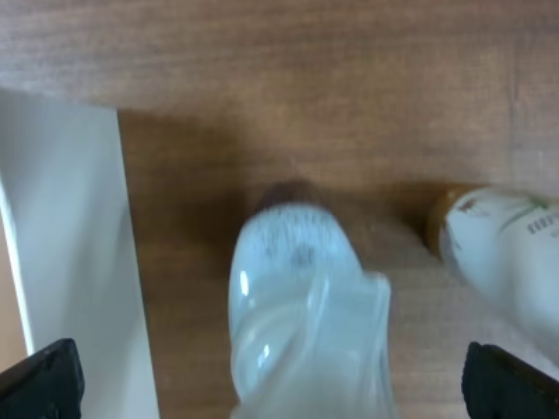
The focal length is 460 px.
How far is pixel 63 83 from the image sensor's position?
23.6 cm

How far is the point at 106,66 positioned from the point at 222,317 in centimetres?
14.7

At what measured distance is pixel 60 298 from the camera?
0.162m

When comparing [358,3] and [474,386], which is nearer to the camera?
[474,386]

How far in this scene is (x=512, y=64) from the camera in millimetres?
229

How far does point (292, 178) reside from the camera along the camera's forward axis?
240mm

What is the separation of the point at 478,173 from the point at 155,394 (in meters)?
0.214

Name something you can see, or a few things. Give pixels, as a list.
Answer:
- spray bottle (302, 295)

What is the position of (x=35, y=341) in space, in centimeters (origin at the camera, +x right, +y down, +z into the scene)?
(-7.7, 4.2, 14.5)

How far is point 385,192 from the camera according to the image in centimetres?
23.9

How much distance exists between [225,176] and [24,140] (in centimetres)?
10.5

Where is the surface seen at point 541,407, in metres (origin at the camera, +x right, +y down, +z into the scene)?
(0.040, 0.030, 0.070)

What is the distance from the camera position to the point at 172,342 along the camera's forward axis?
10.00 inches

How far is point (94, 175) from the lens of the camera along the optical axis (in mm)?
203

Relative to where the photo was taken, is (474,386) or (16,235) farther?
(16,235)

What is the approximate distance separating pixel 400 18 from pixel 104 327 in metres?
0.203

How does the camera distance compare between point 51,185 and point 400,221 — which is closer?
point 51,185

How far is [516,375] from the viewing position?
3.03 inches
